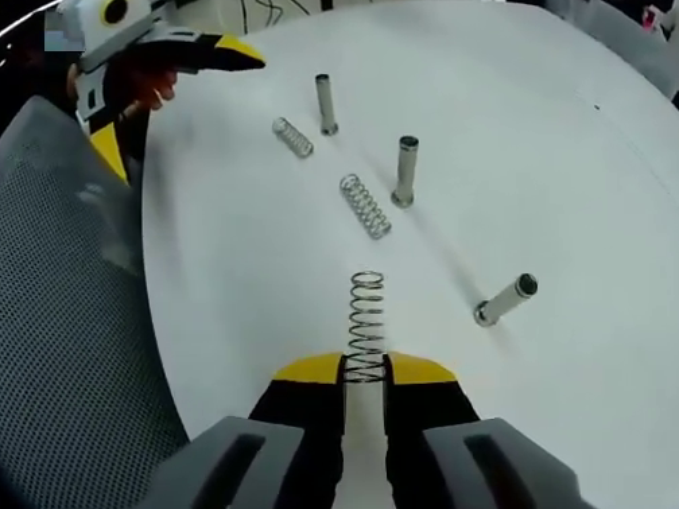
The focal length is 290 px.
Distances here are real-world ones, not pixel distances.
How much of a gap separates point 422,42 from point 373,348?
1.419ft

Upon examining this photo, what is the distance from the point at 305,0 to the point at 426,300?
3.756 feet

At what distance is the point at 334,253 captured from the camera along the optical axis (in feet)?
0.640

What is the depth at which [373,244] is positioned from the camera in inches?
7.70

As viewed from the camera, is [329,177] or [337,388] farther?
[329,177]

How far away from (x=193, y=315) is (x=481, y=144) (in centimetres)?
28.4

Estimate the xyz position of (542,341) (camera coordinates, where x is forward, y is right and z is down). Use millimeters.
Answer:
(150, 134, 62)

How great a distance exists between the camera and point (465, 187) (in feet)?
0.686

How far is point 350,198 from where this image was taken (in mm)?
213

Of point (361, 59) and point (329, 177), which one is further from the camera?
point (361, 59)

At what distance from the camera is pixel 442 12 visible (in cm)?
41.6

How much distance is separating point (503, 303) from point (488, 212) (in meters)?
0.092

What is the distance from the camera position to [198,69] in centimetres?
18.5

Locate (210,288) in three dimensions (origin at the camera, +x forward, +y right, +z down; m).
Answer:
(0.192, -0.093, 0.026)

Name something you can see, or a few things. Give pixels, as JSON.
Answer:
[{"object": "thin coiled wire spring", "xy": [365, 310]}]

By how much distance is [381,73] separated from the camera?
0.295m

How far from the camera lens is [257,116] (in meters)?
0.276

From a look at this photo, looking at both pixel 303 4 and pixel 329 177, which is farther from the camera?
pixel 303 4
